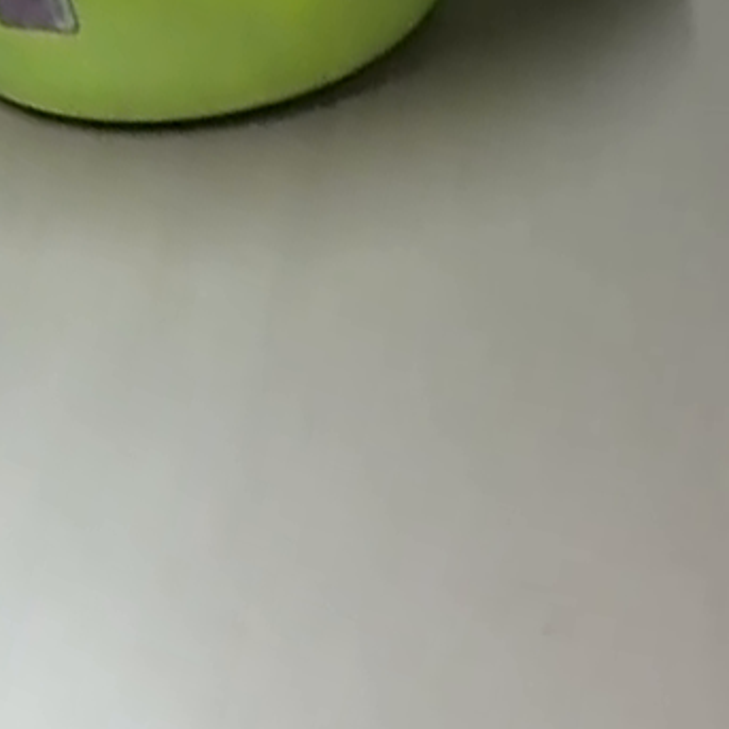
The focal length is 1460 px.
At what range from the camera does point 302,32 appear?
2.021 feet

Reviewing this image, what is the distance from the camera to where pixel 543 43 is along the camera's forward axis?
722 millimetres

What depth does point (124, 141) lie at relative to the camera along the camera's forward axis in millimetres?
642

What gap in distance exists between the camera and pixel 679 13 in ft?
2.254

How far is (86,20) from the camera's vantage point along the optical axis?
588 millimetres

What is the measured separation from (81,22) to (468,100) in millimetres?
210

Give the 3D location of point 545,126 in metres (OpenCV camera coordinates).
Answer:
(0.087, -0.115, 0.722)

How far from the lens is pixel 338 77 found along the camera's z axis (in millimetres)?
654

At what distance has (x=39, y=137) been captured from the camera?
0.642 meters

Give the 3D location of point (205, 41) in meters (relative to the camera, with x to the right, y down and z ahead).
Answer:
(-0.066, -0.134, 0.603)

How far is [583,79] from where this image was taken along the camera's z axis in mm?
715

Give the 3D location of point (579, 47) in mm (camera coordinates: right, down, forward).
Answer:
(102, -152, 719)

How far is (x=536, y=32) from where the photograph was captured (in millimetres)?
720
